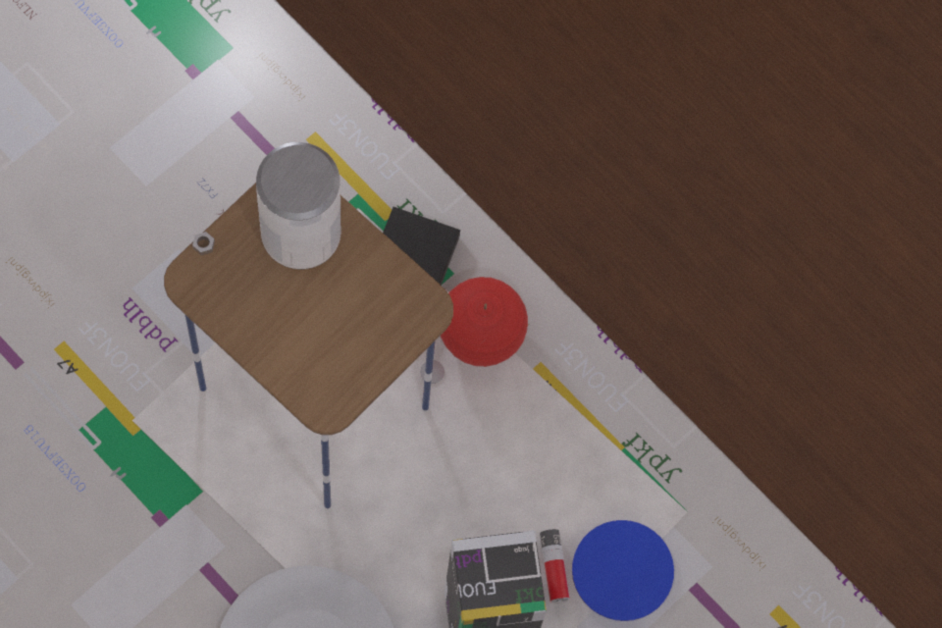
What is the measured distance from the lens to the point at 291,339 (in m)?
2.062

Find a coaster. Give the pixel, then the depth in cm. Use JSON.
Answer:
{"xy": [623, 570], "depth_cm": 230.9}

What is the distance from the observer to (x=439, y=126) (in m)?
3.261

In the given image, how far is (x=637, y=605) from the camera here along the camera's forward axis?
229.9 centimetres

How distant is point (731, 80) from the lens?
330.0cm

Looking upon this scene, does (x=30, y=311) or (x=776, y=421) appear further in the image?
(x=776, y=421)

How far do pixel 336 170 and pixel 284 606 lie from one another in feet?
1.598

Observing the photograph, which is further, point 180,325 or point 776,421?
point 776,421

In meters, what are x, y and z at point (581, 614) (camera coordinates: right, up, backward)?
(0.101, -0.275, -2.298)

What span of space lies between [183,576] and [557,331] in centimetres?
42.1

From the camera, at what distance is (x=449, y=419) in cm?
235.3

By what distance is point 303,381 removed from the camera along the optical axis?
2051 millimetres

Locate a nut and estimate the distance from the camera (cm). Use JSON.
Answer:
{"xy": [201, 237], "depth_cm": 208.2}

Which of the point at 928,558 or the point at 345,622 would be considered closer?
the point at 345,622

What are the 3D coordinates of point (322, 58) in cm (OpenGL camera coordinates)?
(-14.6, 25.1, -246.7)

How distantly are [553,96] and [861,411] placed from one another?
1.871ft

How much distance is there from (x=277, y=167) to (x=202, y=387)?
1.358 ft

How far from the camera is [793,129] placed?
3.281 meters

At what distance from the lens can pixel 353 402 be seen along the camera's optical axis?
2.047m
